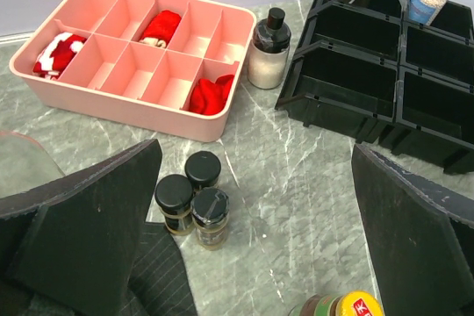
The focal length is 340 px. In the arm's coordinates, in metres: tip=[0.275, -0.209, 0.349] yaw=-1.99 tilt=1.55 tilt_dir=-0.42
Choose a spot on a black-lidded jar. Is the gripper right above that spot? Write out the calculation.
Black-lidded jar: at (174, 190)
Where the gripper would land: (221, 294)
Error right in the picture ≈ -0.063 m
Error up in the picture ≈ 0.078 m
Picture right, in the arm's axes = (cos(yaw), sin(yaw)) = (cos(-1.99), sin(-1.99)) = (-0.407, -0.913)
Picture up, in the arm's axes = (-sin(yaw), cos(yaw)) = (0.913, -0.407)
Move = error right × picture right + error up × picture up = -0.063 × (-0.407, -0.913) + 0.078 × (0.913, -0.407) = (0.097, 0.026) m
Target = tip + move = (0.275, -0.209) + (0.097, 0.026) = (0.372, -0.183) m
Distance to move = √(0.097² + 0.026²) = 0.100 m
Lined up (within 0.02 m)? 0.100 ≥ 0.02, so no
